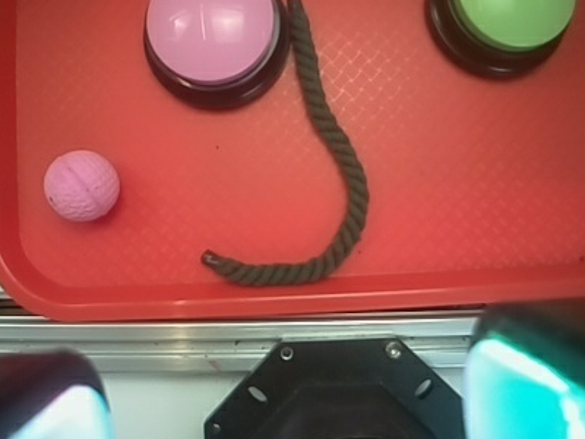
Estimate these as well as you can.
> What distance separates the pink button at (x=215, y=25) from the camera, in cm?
26.9 cm
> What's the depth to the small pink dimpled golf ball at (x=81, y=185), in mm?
270 mm
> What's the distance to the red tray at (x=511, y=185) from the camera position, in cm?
29.9 cm
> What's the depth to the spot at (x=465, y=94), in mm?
300 mm
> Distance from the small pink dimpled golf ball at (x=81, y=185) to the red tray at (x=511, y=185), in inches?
10.2 in
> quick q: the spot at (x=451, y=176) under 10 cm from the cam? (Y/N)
N
